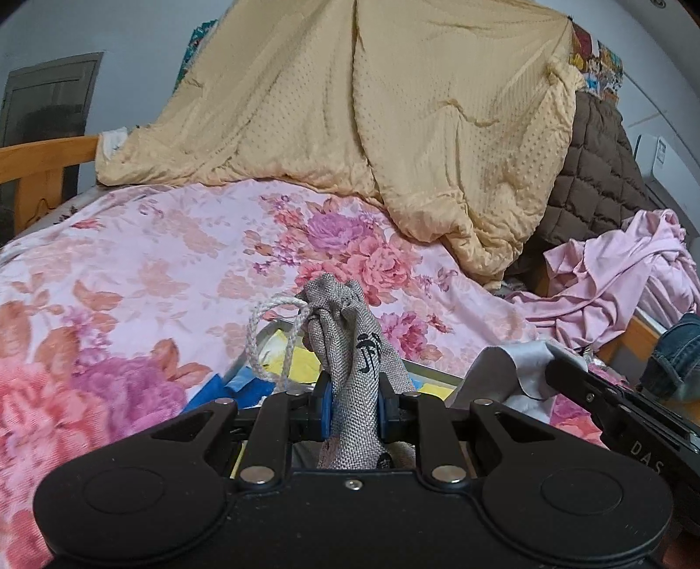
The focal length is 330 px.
The spot at <125, 269> is how far from the camera (mm)? Just the number.

333

Under 1000 mm from the camera, the spot at <389, 224>? (yes/no)

Yes

I want the one farther from the camera, the spot at <623, 195> or the spot at <211, 289>.

spot at <623, 195>

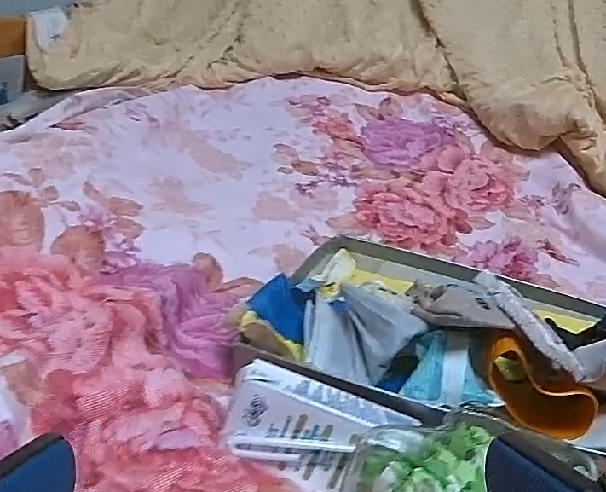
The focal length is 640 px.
The spot at <409, 405> is how far from the camera (mm)? Just the number.

379

Under 1300 mm from the camera, the spot at <398, 3>? (yes/no)

Yes

I want the one farther from the camera, the spot at <92, 331> or the spot at <66, 173>.

spot at <66, 173>

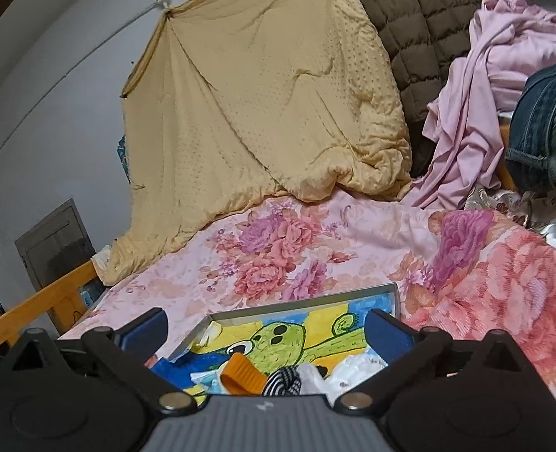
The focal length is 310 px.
The spot at <171, 188> is how far from the camera (mm)? Just the number.

1140

Under 400 mm from the camera, the spot at <334, 64>? (yes/no)

No

I want the one farther from the camera, the spot at <113, 252> or the spot at <133, 87>.

spot at <133, 87>

